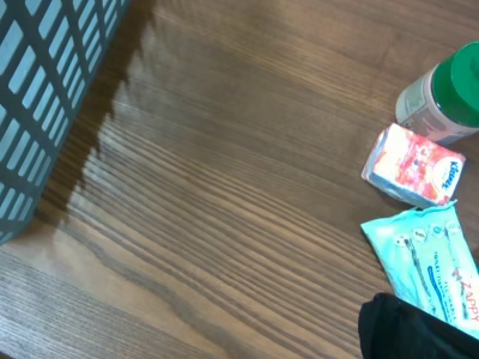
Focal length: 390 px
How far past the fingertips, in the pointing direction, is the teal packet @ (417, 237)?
203mm

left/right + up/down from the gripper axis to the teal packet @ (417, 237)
right 201mm, down 119mm

